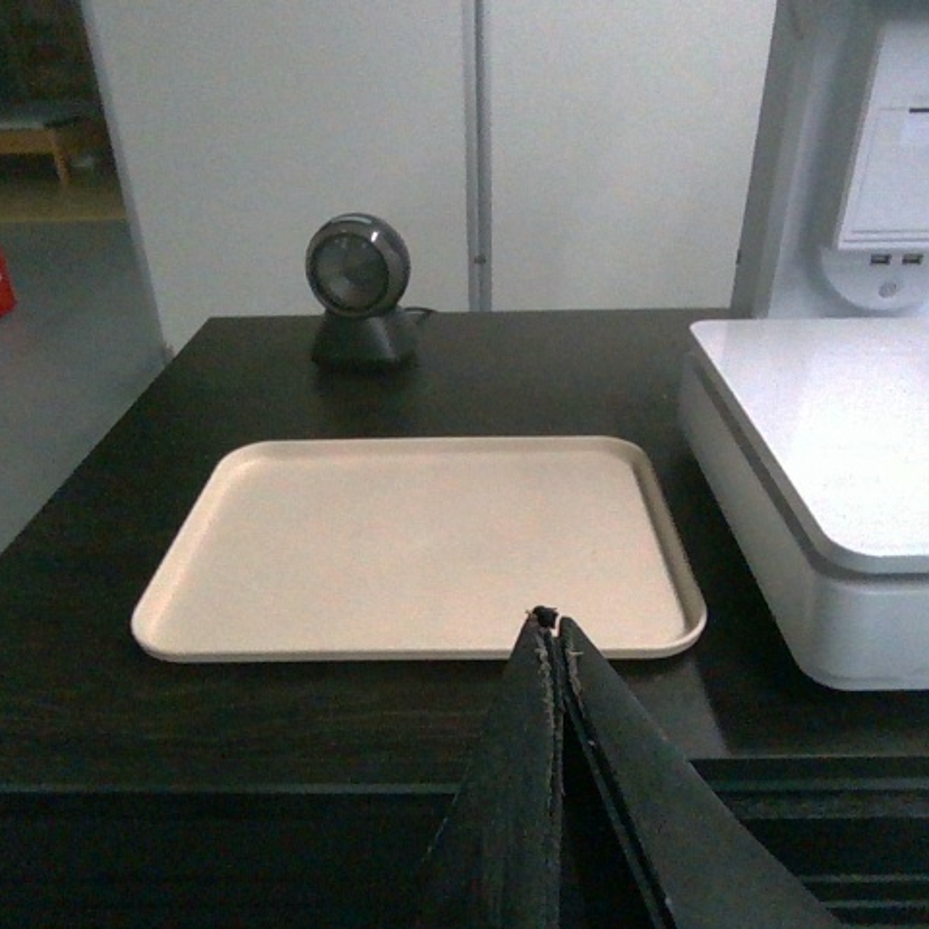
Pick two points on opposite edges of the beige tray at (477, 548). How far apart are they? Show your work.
Real size ≈ 29.9 cm
Edge pixels: (168, 551), (679, 547)
Size in pixels = √((679 − 168)² + (551 − 547)²) = 511 px
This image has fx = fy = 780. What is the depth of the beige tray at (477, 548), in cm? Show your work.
Depth = focal length × real size ÷ size in pixels = 780 × 29.9 ÷ 511 = 45.6 cm
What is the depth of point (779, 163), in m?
0.59
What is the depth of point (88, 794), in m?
0.35
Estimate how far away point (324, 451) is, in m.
0.57
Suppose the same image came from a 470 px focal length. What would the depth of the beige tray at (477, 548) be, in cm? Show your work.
Depth = focal length × real size ÷ size in pixels = 470 × 29.9 ÷ 511 = 27.5 cm
